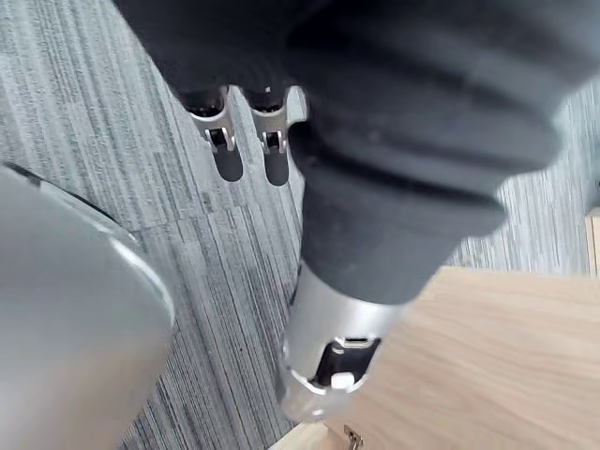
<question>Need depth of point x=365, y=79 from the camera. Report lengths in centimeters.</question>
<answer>4.0 cm</answer>
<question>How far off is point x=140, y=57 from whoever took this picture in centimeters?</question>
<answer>57.0 cm</answer>
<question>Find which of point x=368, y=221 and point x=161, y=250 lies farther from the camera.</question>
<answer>point x=161, y=250</answer>
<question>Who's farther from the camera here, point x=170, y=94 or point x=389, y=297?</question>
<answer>point x=170, y=94</answer>
